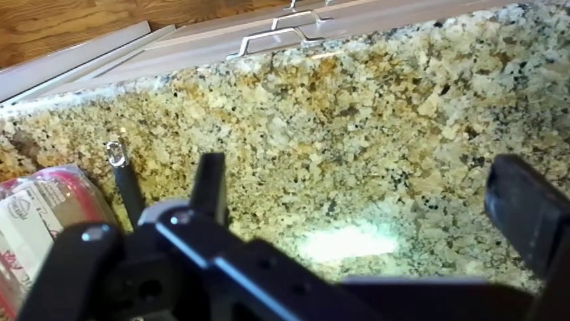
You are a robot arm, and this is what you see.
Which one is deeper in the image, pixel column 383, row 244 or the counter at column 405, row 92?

pixel column 383, row 244

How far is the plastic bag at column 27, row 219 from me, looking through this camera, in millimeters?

~540 millimeters

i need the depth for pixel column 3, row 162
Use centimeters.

~60.2 centimeters

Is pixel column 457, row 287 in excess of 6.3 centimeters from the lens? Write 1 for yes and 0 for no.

1

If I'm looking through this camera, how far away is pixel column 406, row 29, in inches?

~19.2 inches

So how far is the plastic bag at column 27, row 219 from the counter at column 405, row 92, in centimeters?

~43.5 centimeters

